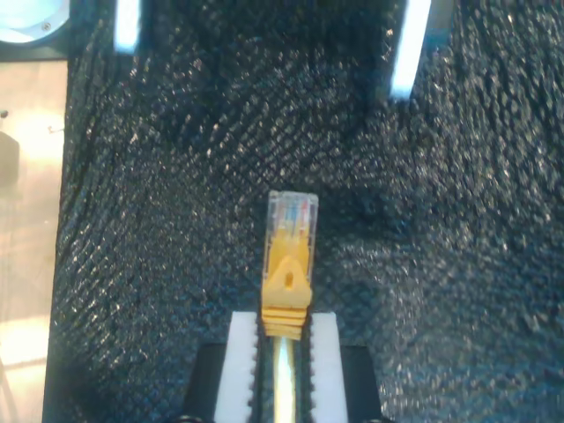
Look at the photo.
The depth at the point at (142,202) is 41.1 cm.
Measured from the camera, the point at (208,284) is 39.5 cm away.
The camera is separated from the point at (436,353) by 37.5 cm.
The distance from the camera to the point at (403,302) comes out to 38.2 cm.
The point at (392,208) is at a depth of 39.1 cm.
